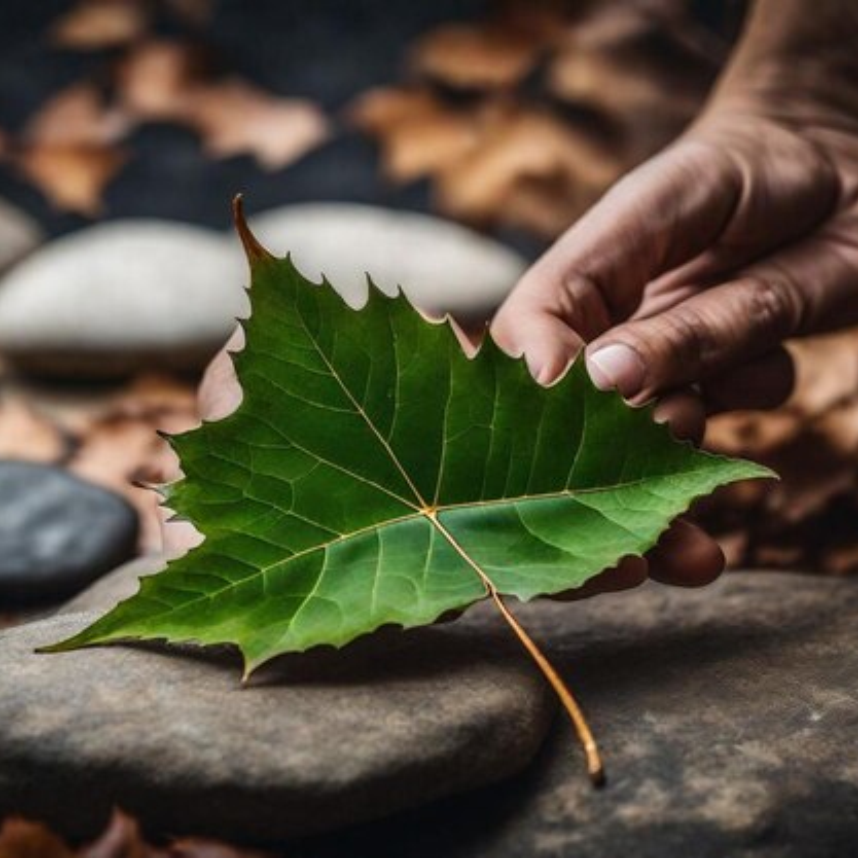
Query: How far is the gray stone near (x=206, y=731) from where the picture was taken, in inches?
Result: 17.5 inches
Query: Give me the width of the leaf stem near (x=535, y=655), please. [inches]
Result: 0.1 inches
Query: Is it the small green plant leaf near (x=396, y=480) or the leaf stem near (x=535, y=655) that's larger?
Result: The small green plant leaf
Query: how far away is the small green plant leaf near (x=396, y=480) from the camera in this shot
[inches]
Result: 19.0 inches
